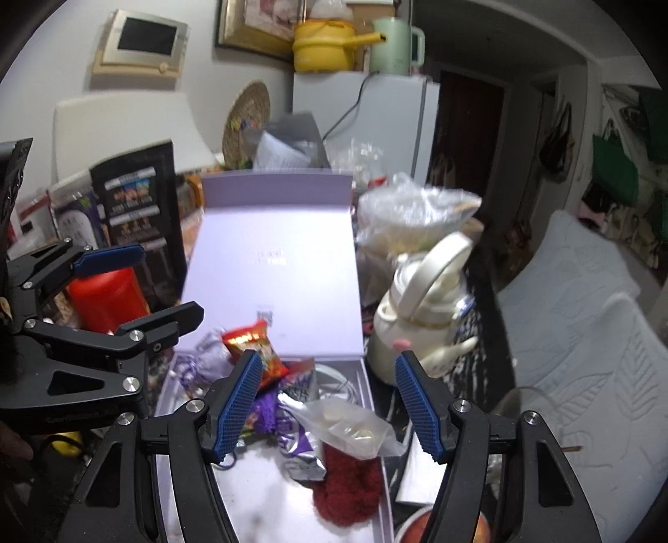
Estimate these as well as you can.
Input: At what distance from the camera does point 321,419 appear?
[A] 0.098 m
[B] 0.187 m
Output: [B] 0.187 m
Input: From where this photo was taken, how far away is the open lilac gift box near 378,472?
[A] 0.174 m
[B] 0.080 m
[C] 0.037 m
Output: [A] 0.174 m
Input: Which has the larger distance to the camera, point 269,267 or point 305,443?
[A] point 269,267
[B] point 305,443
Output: [A] point 269,267
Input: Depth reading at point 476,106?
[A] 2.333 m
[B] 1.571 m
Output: [A] 2.333 m
